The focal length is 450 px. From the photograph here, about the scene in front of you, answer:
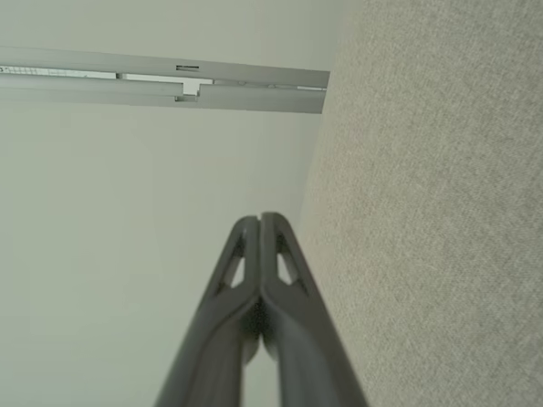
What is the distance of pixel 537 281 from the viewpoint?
0.564 ft

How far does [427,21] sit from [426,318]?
6.25 inches

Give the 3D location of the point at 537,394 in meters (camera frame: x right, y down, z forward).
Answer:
(0.096, 0.070, 0.170)

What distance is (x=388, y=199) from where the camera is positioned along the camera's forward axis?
0.929 feet

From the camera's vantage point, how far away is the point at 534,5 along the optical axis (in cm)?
17.7

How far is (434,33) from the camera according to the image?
0.796 feet

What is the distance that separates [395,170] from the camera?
0.277 metres

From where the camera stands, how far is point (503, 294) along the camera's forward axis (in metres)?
0.188

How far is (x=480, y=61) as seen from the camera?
206 mm

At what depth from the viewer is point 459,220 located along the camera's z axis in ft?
0.711

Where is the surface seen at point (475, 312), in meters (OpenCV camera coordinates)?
(0.088, 0.047, 0.204)

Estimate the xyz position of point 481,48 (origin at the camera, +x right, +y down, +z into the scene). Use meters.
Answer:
(0.094, -0.070, 0.207)

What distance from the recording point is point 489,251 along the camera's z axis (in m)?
0.197

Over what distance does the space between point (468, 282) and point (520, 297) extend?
1.17 inches
